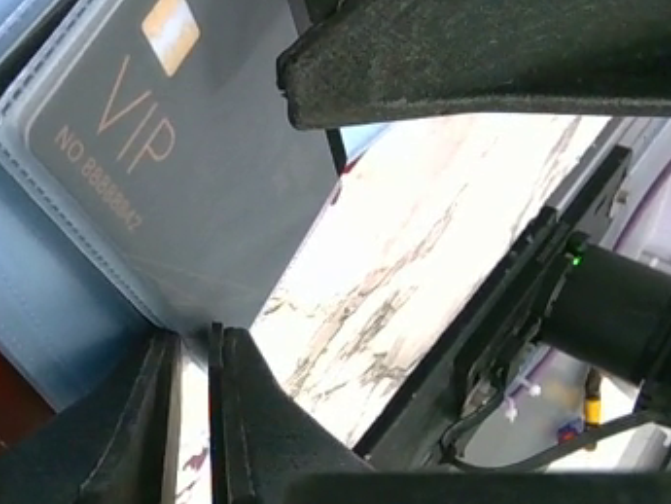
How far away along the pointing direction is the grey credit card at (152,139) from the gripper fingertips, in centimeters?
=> 0.5 cm
